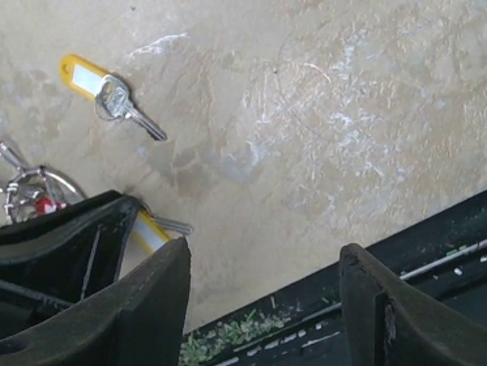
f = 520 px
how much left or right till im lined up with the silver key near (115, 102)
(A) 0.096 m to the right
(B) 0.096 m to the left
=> B
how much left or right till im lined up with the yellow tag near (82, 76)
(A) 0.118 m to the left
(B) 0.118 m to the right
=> A
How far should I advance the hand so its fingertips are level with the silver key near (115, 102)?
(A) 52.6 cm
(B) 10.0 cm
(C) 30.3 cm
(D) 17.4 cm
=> D
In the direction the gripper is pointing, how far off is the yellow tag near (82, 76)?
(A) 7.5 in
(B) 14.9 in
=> A
